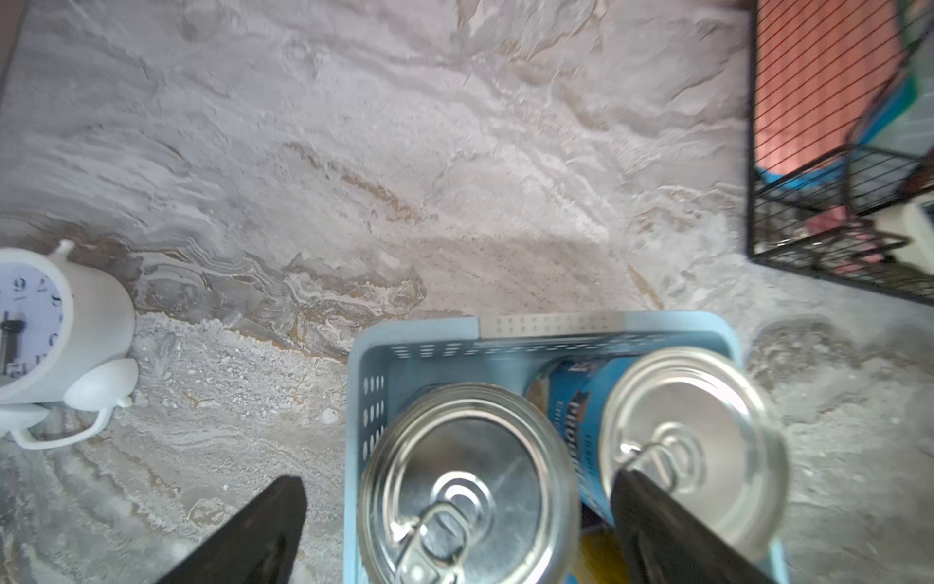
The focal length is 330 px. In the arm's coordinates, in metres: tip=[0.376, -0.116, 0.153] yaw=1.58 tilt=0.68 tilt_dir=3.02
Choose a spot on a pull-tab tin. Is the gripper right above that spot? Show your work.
Pull-tab tin: at (484, 439)
Where the gripper would land: (451, 454)
Gap right in the picture ≈ 0.013 m
Gap up in the picture ≈ 0.005 m
Picture right, in the arm's axes = (cos(yaw), sin(yaw)) = (cos(1.58), sin(1.58)) = (-0.009, 1.000)
Picture up, in the arm's axes = (-sin(yaw), cos(yaw)) = (-1.000, -0.009)
Move = gap right · picture right + gap up · picture up = 0.013 · (-0.009, 1.000) + 0.005 · (-1.000, -0.009) = (-0.005, 0.013) m
New position = tip + move = (0.376, -0.116) + (-0.005, 0.013) = (0.371, -0.103) m
Length of the move = √((-0.005)² + 0.013²) = 0.014 m
Lined up (within 0.02 m)? 0.014 < 0.02, so yes
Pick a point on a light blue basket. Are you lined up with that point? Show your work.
Light blue basket: at (415, 336)
Where the gripper would land: (451, 454)
Gap right in the picture ≈ -0.016 m
Gap up in the picture ≈ 0.046 m
Picture right, in the arm's axes = (cos(yaw), sin(yaw)) = (cos(1.58), sin(1.58)) = (-0.009, 1.000)
Picture up, in the arm's axes = (-sin(yaw), cos(yaw)) = (-1.000, -0.009)
Move = gap right · picture right + gap up · picture up = -0.016 · (-0.009, 1.000) + 0.046 · (-1.000, -0.009) = (-0.046, -0.016) m
New position = tip + move = (0.376, -0.116) + (-0.046, -0.016) = (0.330, -0.132) m
Length of the move = √((-0.046)² + (-0.016)²) = 0.049 m
Lined up (within 0.02 m)? 0.049 ≥ 0.02, so no
